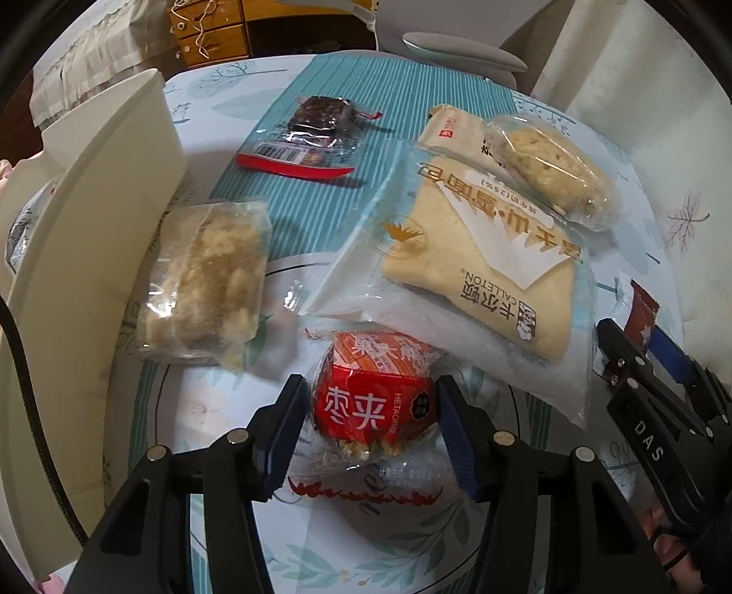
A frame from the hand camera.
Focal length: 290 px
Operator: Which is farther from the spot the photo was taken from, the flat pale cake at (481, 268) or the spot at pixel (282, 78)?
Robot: The spot at pixel (282, 78), by depth.
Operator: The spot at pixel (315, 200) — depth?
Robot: Approximately 162 mm.
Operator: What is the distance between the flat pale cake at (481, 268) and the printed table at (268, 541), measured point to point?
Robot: Close to 162 mm.
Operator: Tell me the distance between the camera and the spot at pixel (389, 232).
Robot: Its depth is about 126 mm.
